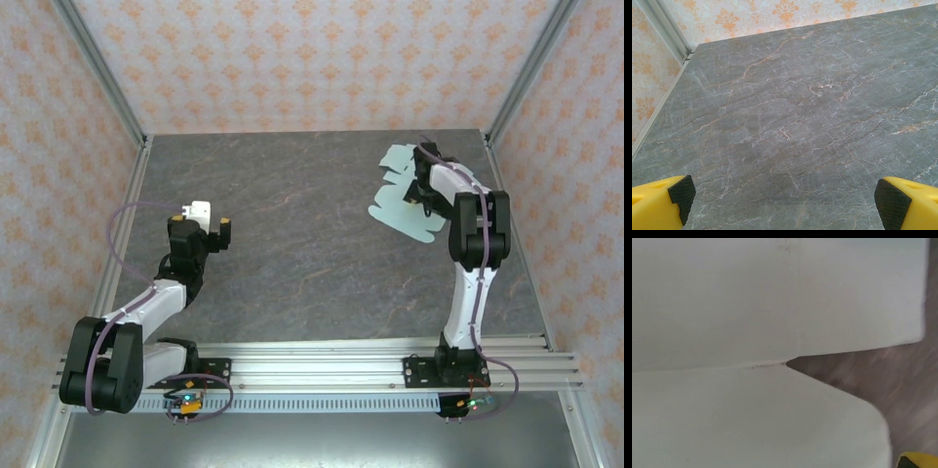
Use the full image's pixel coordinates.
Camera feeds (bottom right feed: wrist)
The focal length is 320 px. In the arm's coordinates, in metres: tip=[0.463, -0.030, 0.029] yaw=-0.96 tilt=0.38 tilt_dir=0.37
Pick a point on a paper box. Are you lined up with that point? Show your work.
Paper box: pixel (680, 299)
Going straight down, the gripper lands at: (738, 451)
Gap right in the image ≈ -0.017 m
Gap up in the image ≈ 0.049 m
Image right, in the arm's axes = (cos(yaw), sin(yaw)) = (cos(-0.96), sin(-0.96)) = (0.574, -0.819)
Image up, in the arm's axes = (-sin(yaw), cos(yaw)) = (0.819, 0.574)
Move = gap right × image right + gap up × image up = -0.017 × (0.574, -0.819) + 0.049 × (0.819, 0.574) = (0.030, 0.042) m
Goal = tip + move = (0.463, -0.030) + (0.030, 0.042) = (0.493, 0.012) m
Length of the move = √(0.030² + 0.042²) = 0.052 m
Lined up (within 0.02 m)? 0.052 ≥ 0.02, so no
